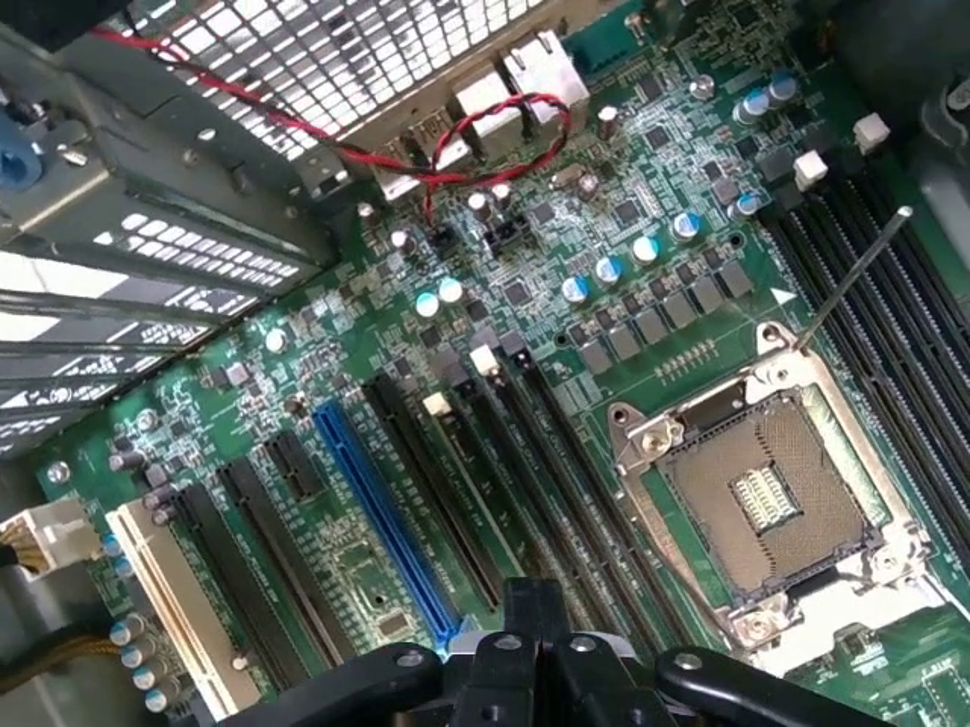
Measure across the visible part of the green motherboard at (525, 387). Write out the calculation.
Actual span ≈ 19.2 cm
Opposite edges: (385, 207), (727, 648)
Apparent span = √((727 − 385)² + (648 − 207)²) = 558 px
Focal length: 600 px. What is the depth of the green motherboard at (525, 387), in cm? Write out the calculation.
Depth = focal length × actual span ÷ apparent span = 600 × 19.2 ÷ 558 = 20.6 cm
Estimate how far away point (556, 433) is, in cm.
20.2
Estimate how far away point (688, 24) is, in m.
0.191
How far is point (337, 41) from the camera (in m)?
0.136
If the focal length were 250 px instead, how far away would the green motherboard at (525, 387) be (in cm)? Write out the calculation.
Depth = focal length × actual span ÷ apparent span = 250 × 19.2 ÷ 558 = 8.6 cm
